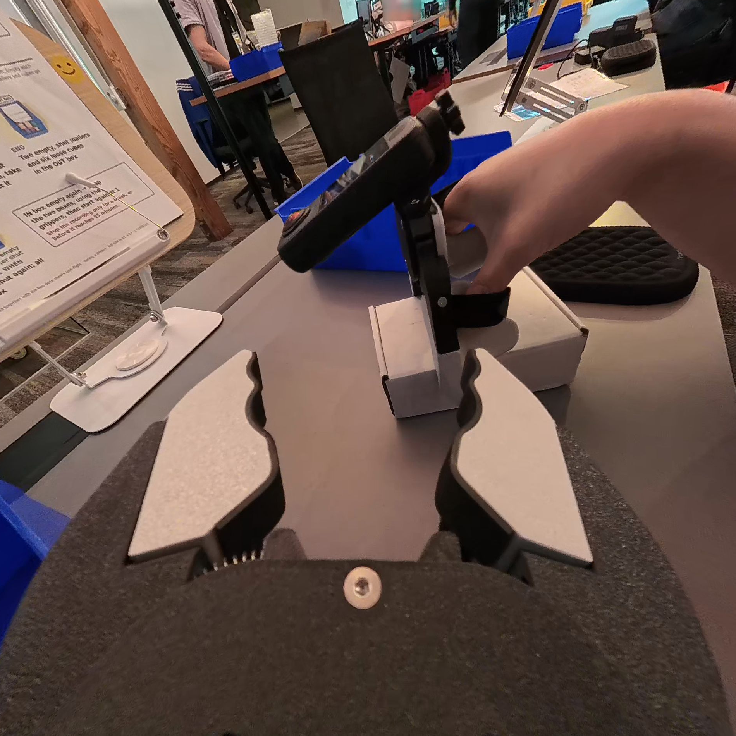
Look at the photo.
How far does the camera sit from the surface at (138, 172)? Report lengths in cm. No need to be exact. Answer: 37 centimetres
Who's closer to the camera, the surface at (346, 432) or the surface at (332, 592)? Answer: the surface at (332, 592)
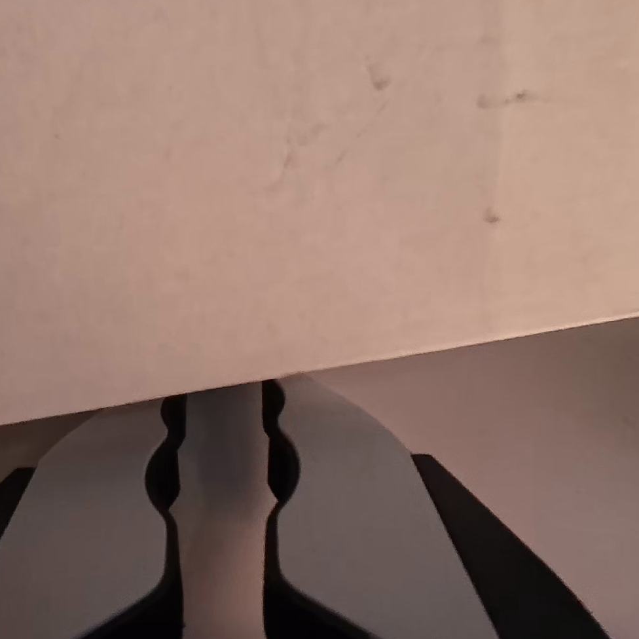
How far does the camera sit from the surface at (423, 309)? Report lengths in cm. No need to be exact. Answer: 10 centimetres
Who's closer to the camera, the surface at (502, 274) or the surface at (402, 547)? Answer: the surface at (402, 547)
